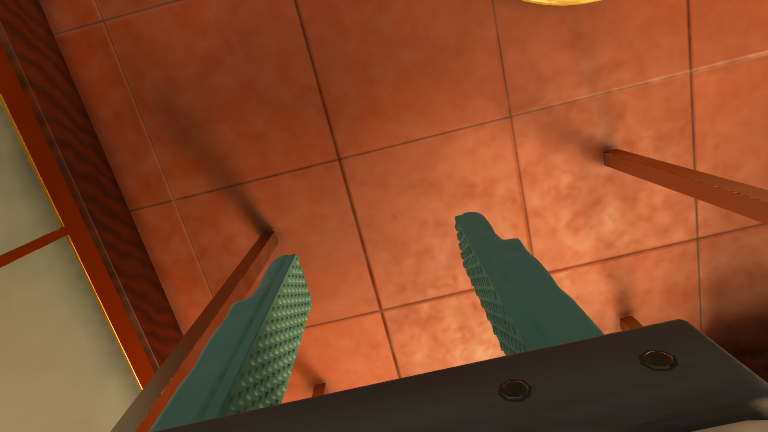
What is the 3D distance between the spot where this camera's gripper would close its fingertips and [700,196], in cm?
65.4

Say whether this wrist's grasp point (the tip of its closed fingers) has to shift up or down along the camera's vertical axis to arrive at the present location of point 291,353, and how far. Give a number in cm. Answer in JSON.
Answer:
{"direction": "down", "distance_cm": 2.7}

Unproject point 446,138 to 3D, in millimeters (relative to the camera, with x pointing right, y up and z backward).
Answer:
(128, 159, -902)

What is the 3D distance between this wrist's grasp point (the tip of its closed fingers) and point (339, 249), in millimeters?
792

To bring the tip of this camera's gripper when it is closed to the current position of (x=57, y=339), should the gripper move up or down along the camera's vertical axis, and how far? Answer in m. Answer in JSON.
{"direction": "down", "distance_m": 0.193}

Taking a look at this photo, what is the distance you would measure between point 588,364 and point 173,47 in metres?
0.957

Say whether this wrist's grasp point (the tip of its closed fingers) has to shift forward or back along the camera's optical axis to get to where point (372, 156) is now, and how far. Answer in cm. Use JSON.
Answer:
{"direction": "forward", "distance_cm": 72.6}

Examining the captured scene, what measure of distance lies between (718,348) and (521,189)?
90.9 cm

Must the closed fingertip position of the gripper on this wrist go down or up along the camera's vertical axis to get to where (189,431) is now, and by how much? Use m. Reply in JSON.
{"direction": "down", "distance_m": 0.017}

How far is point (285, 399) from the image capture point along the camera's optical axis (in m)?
1.080

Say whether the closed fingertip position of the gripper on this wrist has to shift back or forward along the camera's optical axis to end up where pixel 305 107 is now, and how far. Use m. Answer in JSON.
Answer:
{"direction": "forward", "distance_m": 0.696}

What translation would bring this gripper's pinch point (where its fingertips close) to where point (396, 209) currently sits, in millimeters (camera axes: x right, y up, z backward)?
(28, 33, -759)

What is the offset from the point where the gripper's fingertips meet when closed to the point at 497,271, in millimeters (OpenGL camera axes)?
(33, 3, 60)

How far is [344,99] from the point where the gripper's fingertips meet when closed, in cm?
74.0

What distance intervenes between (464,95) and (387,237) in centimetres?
33.6

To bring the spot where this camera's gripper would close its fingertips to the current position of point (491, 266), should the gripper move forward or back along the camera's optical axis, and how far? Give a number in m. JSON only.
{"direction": "back", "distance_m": 0.056}

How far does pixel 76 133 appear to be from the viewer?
2.731 ft

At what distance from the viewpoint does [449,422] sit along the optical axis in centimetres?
6.2

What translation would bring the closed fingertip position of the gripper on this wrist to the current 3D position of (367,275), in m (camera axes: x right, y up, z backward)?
(-0.036, -0.115, -0.803)

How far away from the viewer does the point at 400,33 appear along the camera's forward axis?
2.766 ft
